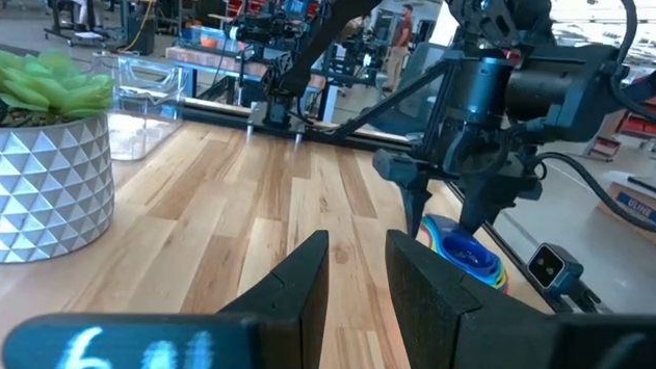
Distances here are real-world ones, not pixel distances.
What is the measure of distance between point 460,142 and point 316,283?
299 mm

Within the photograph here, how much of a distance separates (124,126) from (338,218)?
388 mm

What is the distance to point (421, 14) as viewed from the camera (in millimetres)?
3466

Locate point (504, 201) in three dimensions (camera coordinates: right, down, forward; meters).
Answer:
(0.187, 0.018, 0.353)

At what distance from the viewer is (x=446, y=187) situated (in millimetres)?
680

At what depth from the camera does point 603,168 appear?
12.622 feet

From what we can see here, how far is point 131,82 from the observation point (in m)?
0.65

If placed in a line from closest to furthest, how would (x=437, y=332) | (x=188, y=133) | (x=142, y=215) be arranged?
(x=437, y=332) → (x=142, y=215) → (x=188, y=133)

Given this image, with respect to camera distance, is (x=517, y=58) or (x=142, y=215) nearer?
(x=517, y=58)

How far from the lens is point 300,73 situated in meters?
0.68

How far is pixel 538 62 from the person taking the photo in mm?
284

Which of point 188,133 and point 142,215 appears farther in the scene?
point 188,133

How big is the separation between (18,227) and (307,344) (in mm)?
335

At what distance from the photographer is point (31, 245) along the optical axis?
0.29 metres

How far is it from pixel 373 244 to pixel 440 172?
13.8cm

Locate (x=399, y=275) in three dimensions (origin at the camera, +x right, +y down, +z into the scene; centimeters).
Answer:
(1.9, 2.4, 9.0)

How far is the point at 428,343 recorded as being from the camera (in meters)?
0.07

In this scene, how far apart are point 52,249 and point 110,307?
8.7 cm

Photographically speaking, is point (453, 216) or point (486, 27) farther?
point (453, 216)

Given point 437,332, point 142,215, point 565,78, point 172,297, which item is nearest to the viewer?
point 437,332

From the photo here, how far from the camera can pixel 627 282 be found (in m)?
2.19

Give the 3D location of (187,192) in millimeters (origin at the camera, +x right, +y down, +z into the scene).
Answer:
(-192, 11, 462)

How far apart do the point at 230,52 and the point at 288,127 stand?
128.0cm
